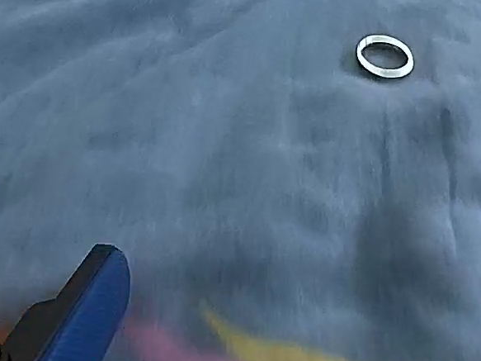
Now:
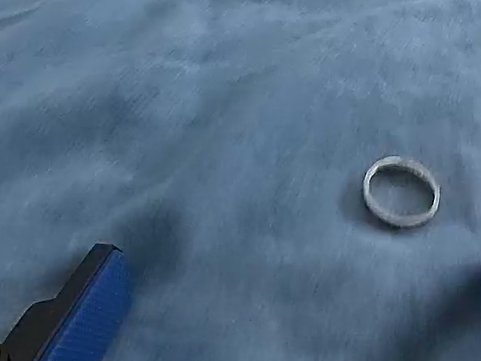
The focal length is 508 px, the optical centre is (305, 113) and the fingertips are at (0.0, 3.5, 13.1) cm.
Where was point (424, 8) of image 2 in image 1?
out of view
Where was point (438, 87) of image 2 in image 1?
out of view
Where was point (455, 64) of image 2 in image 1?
out of view
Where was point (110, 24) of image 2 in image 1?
out of view
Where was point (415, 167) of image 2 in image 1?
[396, 44]
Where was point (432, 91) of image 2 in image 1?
[414, 0]
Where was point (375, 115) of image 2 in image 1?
[370, 10]
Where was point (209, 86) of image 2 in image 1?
out of view
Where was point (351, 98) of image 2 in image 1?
out of view
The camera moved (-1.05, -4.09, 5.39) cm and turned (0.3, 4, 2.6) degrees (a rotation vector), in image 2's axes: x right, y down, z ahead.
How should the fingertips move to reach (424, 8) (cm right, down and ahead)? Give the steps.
Same point in image 1: out of view, so can't triangulate
Depth ~ 18.3 cm
Right of the camera ~ 4.4 cm
Down from the camera ~ -3.9 cm
From the fingertips = (right, down, depth) - fingertips = (4.4, -3.9, 18.3) - (0.0, 3.5, 13.1) = (4.4, -7.4, 5.2) cm
Between the fingers? no
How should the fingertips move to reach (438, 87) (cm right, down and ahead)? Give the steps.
Same point in image 1: out of view, so can't triangulate
Depth ~ 15.8 cm
Right of the camera = (x - centre x) * depth / focal length = (438 - 305) * 15.8 / 508 = 4.1 cm
Down from the camera = (y - centre y) * depth / focal length = (87 - 113) * 15.8 / 508 = -0.8 cm
From the fingertips = (right, down, depth) - fingertips = (4.1, -0.8, 15.8) - (0.0, 3.5, 13.1) = (4.1, -4.3, 2.7) cm
Between the fingers? no
